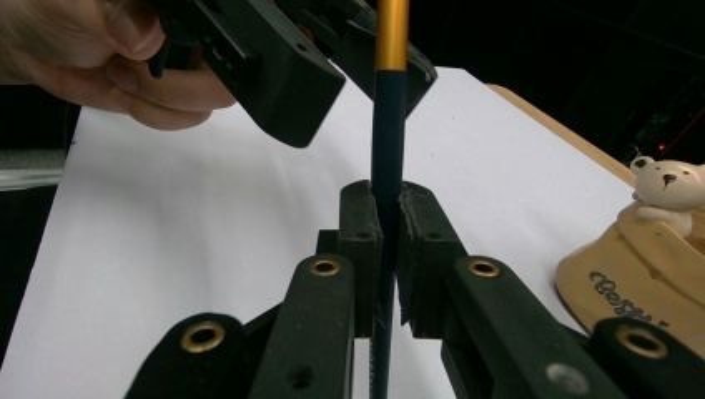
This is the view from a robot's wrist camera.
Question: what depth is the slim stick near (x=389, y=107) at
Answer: 0.085 metres

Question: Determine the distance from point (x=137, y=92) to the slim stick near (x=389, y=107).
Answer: 0.132 metres

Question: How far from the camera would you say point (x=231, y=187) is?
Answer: 0.248 metres

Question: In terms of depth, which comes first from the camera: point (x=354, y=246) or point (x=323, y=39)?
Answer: Point (x=354, y=246)

